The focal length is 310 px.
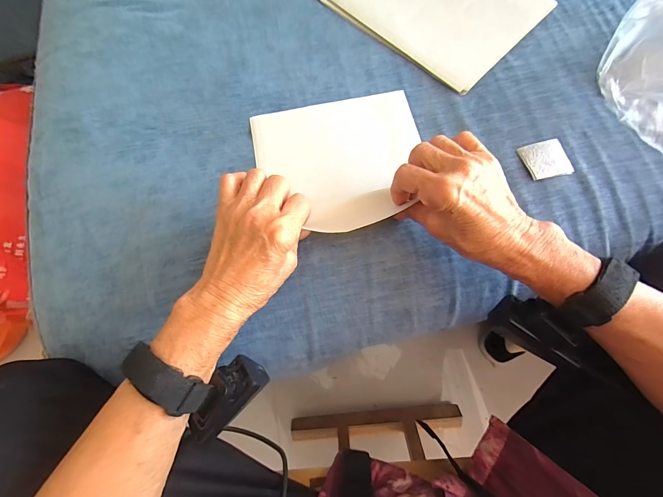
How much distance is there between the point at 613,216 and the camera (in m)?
0.315

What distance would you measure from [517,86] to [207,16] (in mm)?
409

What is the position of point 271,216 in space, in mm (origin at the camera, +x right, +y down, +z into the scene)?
(-47, -25, 244)

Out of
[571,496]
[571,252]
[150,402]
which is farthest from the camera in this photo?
[571,496]

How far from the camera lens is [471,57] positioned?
0.387 meters

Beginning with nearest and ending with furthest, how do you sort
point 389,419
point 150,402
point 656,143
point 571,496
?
point 150,402
point 571,496
point 656,143
point 389,419

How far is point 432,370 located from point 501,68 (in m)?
0.578

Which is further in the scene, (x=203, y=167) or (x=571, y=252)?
(x=203, y=167)

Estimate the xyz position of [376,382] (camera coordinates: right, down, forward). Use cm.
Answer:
(10.0, 29.6, 68.7)

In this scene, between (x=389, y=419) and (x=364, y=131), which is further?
(x=389, y=419)

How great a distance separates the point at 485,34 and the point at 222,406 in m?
0.509

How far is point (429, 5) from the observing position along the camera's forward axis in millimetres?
412

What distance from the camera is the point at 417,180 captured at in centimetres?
25.6

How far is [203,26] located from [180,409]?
456 millimetres

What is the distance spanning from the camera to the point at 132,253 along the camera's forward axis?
0.319 metres

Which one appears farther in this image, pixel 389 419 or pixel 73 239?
pixel 389 419

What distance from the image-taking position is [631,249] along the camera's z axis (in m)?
0.314

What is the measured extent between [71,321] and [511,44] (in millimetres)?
593

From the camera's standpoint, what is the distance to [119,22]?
41.1 centimetres

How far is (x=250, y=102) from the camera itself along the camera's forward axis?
37.5cm

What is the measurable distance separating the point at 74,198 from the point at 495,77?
506mm

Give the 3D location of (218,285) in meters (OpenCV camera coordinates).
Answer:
(-0.088, 0.029, 0.242)

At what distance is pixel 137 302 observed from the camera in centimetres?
30.5
